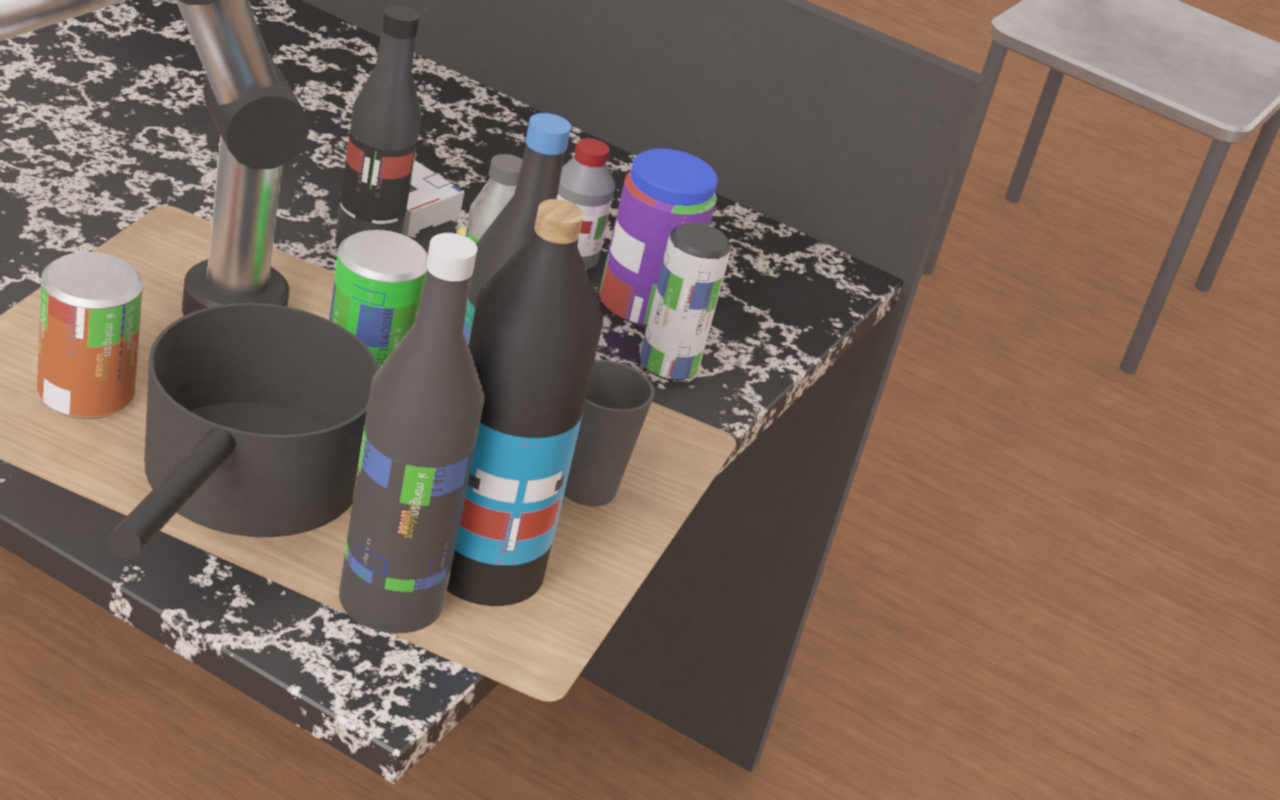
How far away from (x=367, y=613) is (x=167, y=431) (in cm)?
19.9

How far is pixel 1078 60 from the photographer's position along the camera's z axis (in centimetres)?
312.9

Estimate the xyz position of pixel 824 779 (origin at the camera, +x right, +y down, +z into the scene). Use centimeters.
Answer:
(21.8, 44.9, 239.4)

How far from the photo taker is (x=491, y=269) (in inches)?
58.84

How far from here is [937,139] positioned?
1.912m

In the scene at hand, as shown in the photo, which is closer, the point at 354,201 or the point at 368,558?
the point at 368,558

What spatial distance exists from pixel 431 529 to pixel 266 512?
15.8cm

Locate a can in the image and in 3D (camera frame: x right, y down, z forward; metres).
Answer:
(378, 288), at (-0.208, -0.089, 1.610)

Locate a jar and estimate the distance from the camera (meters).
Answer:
(648,226), 1.766 meters

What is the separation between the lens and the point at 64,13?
145.9 centimetres

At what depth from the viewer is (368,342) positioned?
5.377 feet

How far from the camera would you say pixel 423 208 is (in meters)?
1.866

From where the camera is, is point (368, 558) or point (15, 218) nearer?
point (368, 558)

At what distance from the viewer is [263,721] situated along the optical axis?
2286 millimetres

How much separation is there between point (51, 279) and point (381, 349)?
0.888ft

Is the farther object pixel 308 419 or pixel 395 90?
pixel 395 90

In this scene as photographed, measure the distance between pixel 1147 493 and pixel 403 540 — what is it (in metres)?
1.884

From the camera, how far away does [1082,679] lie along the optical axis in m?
2.642

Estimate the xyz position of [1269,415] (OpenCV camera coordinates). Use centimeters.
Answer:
(102.1, 2.5, 328.6)
